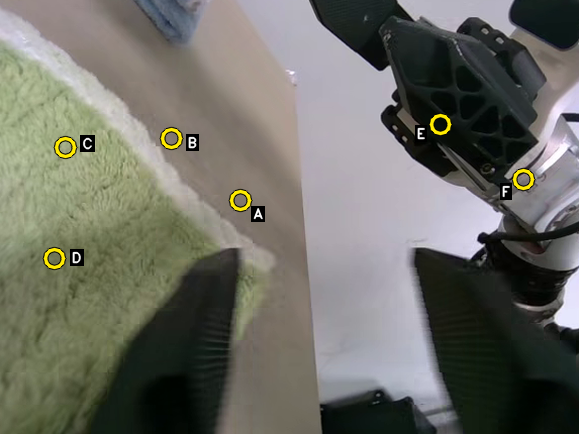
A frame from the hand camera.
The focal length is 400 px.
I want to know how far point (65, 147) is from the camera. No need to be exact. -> 114mm
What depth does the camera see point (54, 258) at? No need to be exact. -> 96mm
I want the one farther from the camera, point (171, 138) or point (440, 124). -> point (171, 138)
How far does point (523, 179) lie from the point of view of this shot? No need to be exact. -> 209mm
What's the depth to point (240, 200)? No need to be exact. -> 212mm
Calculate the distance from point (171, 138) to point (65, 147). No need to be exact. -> 62mm
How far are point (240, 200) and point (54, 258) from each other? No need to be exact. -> 122mm
